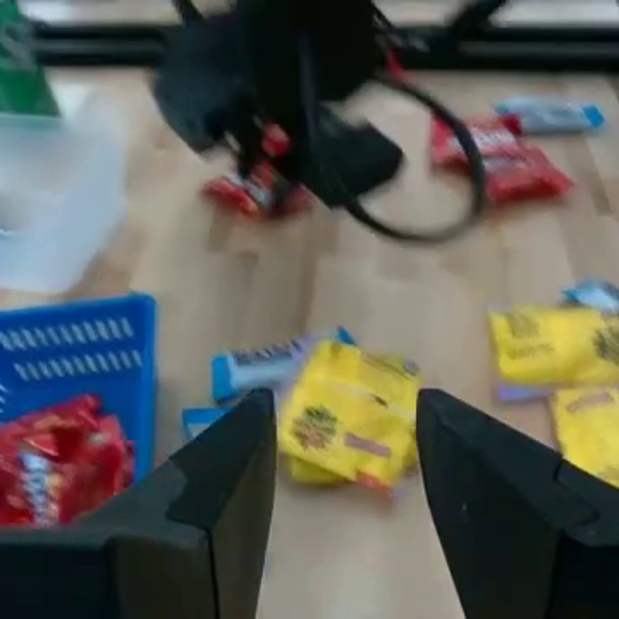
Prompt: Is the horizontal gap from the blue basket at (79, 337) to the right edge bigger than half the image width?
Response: Yes

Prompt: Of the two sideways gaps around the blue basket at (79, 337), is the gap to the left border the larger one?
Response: No

